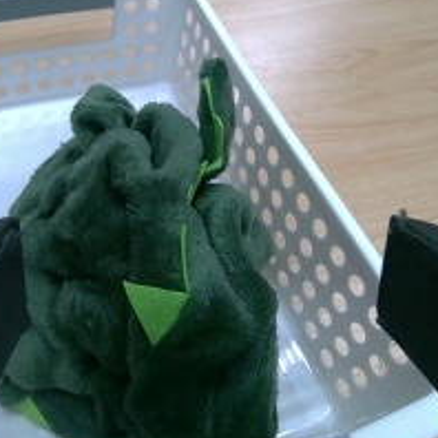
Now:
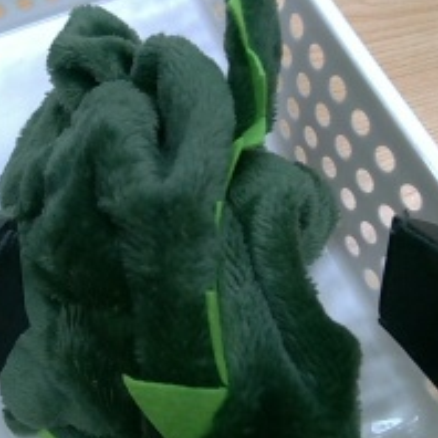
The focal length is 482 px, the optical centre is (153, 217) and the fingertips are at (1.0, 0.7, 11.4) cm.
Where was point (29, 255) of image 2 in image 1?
[49, 234]
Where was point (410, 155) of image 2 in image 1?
[318, 197]
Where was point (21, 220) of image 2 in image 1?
[38, 219]
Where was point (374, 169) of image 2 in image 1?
[297, 211]
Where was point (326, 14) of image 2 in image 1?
[266, 105]
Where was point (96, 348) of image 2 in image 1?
[93, 301]
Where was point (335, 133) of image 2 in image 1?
[271, 190]
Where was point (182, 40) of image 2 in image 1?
[170, 105]
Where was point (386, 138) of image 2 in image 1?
[303, 186]
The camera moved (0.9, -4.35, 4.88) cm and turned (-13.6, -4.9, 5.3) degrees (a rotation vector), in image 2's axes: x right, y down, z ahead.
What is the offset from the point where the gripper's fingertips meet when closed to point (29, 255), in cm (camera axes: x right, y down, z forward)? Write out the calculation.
Match in image 1: (49, 234)
Lens distortion: small
Corrected for the turn = (49, 234) rotated by (13.6, 4.9, -5.3) degrees = (87, 127)
Shift in y = 127 − 255 = -128 px
Pixels from centre = 127 − 217 = -90 px
Depth = (focal length × move down − pixels from centre × move ahead) / shift = (482 × (-4.35) − (-90) × 4.88) / (-128) = (-2096.7 − (-439.2)) / (-128) = -1657.5 / (-128) = 12.9 cm
Right of the camera = (x − centre x) × depth / focal length = (29 − 153) × 12.9 / 482 = -3.3 cm
Down from the camera = (y − centre y) × depth / focal length = (255 − 217) × 12.9 / 482 = 1.0 cm
Offset = (right, down, depth) − fingertips = (-3.3, 1.0, 12.9) − (1.0, 0.7, 11.4) = (-4.3, 0.3, 1.5) cm
Would the fingertips close on that exact spot? maybe
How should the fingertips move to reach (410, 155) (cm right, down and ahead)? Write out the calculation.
Match in image 1: (318, 197)
Lens distortion: small
Corrected for the turn = (318, 197) rotated by (13.6, 4.9, -5.3) degrees = (366, 58)
Shift in y = 58 − 155 = -97 px
Pixels from centre = 58 − 217 = -159 px
Depth = (focal length × move down − pixels from centre × move ahead) / shift = (482 × (-4.35) − (-159) × 4.88) / (-97) = (-2096.7 − (-775.92)) / (-97) = -1320.78 / (-97) = 13.6 cm
Right of the camera = (x − centre x) × depth / focal length = (410 − 153) × 13.6 / 482 = 7.3 cm
Down from the camera = (y − centre y) × depth / focal length = (155 − 217) × 13.6 / 482 = -1.7 cm
Offset = (right, down, depth) − fingertips = (7.3, -1.7, 13.6) − (1.0, 0.7, 11.4) = (6.3, -2.4, 2.2) cm
Would the fingertips close on that exact spot? no
